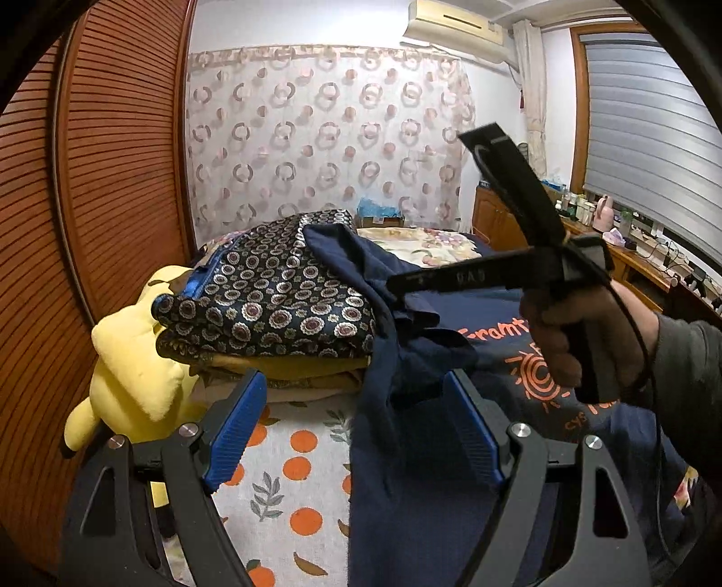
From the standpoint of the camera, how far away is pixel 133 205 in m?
0.638

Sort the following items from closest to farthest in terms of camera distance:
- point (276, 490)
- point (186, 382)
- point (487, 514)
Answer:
point (487, 514)
point (276, 490)
point (186, 382)

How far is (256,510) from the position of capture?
0.141 m

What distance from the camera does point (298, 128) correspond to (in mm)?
1641

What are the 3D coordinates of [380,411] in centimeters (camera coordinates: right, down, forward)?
(1.8, 7.3, 18.1)

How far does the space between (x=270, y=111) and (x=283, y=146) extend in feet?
0.955

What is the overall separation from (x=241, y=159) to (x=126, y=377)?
1865 mm

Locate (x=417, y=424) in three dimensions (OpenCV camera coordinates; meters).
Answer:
(0.049, 0.093, 0.197)

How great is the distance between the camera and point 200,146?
1566 mm

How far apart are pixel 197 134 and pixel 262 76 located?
0.619m

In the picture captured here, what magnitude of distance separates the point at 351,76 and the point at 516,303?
76.89 inches

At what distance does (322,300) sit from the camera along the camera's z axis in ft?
0.745

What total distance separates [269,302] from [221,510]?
0.173m

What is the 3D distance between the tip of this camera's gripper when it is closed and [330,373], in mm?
83

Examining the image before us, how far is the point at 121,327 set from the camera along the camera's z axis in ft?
1.015

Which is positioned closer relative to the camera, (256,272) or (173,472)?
(173,472)

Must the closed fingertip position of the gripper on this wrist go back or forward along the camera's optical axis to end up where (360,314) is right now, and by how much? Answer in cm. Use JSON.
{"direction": "forward", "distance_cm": 7.7}

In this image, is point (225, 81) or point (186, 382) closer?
point (186, 382)

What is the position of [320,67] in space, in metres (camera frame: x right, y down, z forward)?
(-0.228, -1.637, 1.403)

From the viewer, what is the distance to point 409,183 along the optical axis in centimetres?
194.5

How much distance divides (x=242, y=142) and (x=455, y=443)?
208.6 cm

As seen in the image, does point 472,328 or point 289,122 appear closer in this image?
point 472,328

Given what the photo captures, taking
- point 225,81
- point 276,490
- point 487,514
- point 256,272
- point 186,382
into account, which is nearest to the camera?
point 487,514

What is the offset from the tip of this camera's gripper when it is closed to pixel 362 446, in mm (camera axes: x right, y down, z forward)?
(6, 59, 37)

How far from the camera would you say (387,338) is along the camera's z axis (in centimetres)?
21.2

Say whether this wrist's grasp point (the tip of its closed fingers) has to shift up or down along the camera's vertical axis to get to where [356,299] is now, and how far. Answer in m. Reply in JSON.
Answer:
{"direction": "up", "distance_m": 0.039}

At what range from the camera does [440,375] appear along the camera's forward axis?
22.9 centimetres
